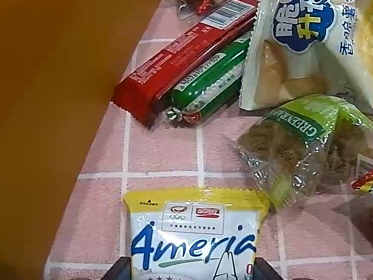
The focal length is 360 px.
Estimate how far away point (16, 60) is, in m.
0.103
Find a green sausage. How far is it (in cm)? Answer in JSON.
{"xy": [208, 81], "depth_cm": 18.1}
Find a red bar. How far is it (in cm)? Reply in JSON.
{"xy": [189, 53], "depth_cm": 19.5}
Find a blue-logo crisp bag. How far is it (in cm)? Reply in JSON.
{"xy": [290, 38], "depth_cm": 16.2}
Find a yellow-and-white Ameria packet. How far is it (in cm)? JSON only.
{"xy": [193, 274], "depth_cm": 14.8}
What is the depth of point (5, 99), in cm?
10.3
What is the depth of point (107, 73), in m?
0.185
